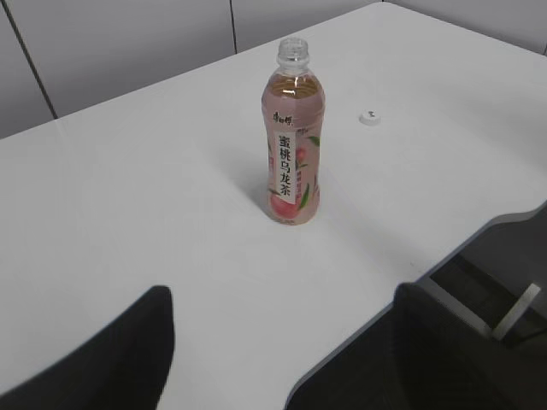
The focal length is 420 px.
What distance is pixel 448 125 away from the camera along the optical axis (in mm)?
637

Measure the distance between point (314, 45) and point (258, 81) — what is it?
177mm

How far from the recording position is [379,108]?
26.83 inches

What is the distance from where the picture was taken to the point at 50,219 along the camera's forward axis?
52.4 centimetres

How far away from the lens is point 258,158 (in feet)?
1.959

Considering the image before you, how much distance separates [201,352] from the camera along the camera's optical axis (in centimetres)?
39.0

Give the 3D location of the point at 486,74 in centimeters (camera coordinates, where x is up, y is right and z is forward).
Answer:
(20.5, 37.6, 74.7)

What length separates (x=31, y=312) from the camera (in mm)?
430

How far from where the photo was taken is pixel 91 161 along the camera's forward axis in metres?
0.606

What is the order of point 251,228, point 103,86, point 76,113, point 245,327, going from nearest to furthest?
point 245,327 → point 251,228 → point 76,113 → point 103,86

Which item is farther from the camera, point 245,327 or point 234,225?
point 234,225

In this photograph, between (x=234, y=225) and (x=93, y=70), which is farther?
(x=93, y=70)

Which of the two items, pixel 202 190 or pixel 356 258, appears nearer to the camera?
pixel 356 258

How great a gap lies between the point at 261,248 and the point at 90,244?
200 millimetres

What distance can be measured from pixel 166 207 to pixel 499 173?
1.421ft

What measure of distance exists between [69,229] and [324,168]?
0.331 meters

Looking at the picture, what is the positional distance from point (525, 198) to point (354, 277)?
0.249m

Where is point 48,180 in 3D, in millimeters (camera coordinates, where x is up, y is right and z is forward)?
(14, -307, 579)

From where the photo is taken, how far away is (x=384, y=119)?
0.661 meters

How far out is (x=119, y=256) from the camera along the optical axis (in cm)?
47.7

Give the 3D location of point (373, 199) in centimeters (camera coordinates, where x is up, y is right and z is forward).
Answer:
(-1.1, 12.5, 52.8)

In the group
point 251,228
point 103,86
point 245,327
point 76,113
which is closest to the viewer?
point 245,327

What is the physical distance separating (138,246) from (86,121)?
0.303 m
